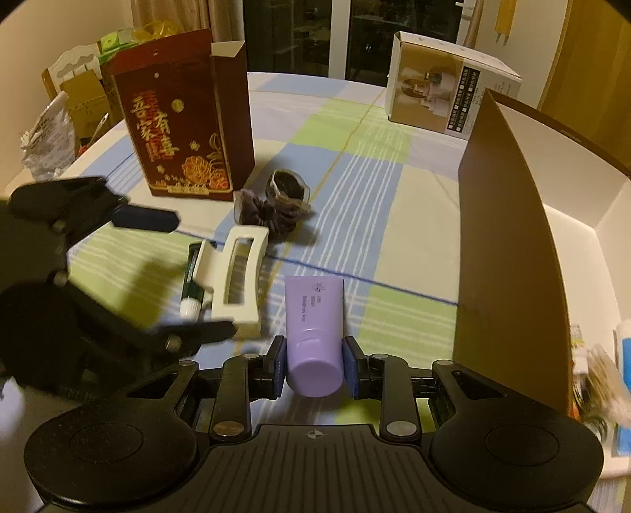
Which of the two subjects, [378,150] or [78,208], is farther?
[378,150]

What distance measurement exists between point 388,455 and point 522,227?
0.455 ft

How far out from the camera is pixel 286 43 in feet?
4.936

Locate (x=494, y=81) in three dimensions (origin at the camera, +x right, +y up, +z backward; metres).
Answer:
(0.248, 0.265, -0.287)

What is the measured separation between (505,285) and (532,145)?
0.809 feet

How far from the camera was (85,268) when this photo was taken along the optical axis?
0.746ft

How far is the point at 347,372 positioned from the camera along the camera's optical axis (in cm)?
12.3

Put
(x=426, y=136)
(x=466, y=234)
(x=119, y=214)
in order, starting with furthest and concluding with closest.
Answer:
(x=426, y=136), (x=466, y=234), (x=119, y=214)

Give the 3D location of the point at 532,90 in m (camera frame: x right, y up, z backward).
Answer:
(0.465, 0.389, -0.407)

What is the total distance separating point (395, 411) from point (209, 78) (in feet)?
0.768

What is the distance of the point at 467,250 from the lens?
0.739ft

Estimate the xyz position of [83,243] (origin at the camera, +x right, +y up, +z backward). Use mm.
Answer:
(-252, 32, -247)

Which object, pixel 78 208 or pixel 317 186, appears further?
pixel 317 186

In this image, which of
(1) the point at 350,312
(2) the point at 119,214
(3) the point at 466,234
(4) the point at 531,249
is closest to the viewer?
(4) the point at 531,249

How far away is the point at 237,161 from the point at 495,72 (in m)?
0.362

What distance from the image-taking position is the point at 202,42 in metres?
0.153

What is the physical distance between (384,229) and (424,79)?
25.1 cm

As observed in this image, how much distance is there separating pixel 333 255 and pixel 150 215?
146 millimetres

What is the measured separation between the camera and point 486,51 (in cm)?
68.6

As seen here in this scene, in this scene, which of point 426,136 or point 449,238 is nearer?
point 449,238

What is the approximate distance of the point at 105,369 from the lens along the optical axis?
9.2 cm

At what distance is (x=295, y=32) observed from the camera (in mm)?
1429

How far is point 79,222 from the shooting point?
12.6cm
